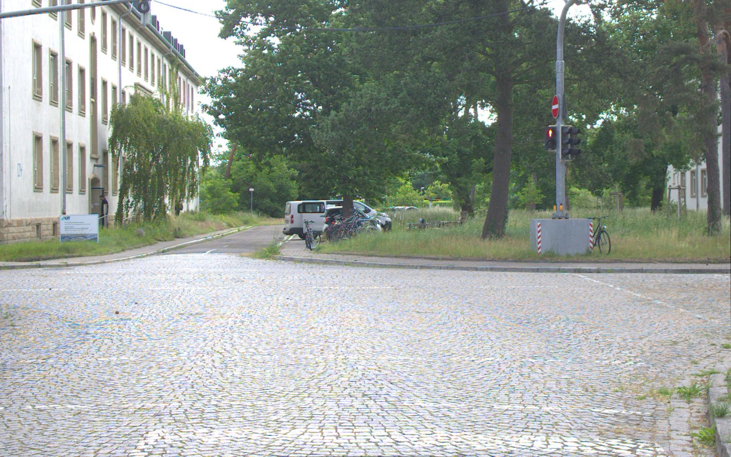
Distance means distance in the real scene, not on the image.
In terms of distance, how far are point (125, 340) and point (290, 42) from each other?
1532 inches

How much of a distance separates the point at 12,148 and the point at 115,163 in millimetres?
20283

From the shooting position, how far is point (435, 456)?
7.82 m

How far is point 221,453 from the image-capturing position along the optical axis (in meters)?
7.88

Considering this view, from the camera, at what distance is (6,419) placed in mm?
9274

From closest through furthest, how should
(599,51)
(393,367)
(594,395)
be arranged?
(594,395) < (393,367) < (599,51)

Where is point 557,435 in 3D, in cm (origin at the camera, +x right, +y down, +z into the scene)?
(131, 140, 873)

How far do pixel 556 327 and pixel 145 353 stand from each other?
5.43 metres

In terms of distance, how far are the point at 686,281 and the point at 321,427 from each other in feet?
57.7

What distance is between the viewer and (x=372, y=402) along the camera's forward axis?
992 centimetres

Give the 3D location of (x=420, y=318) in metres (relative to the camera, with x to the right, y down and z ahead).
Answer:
(0.74, 1.23, 17.05)

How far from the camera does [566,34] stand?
36132 millimetres

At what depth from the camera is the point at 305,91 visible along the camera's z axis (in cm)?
5072

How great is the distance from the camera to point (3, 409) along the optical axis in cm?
982

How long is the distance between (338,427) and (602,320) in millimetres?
8948

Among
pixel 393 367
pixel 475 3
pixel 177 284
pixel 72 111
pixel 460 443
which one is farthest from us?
pixel 72 111

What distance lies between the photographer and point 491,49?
37.8 m

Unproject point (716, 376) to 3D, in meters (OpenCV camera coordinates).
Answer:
(3.17, 1.36, 11.69)

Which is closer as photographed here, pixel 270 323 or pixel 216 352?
pixel 216 352

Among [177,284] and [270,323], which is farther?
[177,284]

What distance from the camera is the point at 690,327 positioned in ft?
54.0

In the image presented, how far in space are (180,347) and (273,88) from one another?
40494 mm

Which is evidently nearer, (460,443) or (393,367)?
(460,443)
